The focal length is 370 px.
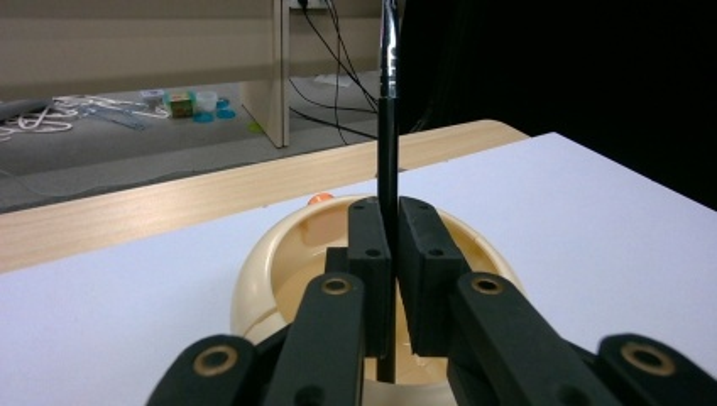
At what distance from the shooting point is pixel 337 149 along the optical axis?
43.6 centimetres

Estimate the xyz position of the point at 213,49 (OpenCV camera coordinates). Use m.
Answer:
(-0.538, -0.571, 1.359)

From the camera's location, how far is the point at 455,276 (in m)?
0.077

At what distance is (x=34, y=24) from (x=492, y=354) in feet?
4.936

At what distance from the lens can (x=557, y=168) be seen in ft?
1.351

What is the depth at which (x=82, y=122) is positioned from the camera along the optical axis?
5.748 feet

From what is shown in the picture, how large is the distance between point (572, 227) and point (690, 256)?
0.316ft

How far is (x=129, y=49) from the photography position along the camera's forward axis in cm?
122.8

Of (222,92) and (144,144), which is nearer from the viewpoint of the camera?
(144,144)

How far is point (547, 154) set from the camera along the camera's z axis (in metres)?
0.435

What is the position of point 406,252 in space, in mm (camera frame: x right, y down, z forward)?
(12, 12, 89)

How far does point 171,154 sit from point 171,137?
0.166 metres

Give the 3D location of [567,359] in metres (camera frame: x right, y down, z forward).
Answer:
(0.029, 0.022, 0.051)

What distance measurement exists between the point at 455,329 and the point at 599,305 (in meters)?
0.239

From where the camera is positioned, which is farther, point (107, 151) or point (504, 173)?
point (107, 151)

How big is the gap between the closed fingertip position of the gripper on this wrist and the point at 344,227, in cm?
5.5

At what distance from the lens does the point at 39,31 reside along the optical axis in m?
1.084

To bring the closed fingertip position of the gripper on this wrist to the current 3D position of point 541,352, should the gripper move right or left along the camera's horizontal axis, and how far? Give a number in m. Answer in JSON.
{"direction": "right", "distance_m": 0.017}

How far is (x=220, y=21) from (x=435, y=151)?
1189mm

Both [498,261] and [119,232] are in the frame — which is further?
[119,232]

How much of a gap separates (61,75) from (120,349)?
4.540 feet

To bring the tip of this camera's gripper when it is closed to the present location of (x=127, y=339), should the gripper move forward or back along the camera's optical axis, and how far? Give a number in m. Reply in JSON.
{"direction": "forward", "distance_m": 0.084}

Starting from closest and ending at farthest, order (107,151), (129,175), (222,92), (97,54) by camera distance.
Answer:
(97,54) < (129,175) < (107,151) < (222,92)

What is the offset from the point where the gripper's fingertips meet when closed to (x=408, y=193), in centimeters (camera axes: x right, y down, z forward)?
(3.6, -1.6, 22.5)

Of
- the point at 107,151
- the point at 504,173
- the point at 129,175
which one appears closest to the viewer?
the point at 504,173

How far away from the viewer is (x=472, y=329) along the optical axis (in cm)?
6.2

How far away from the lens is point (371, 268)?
0.251 feet
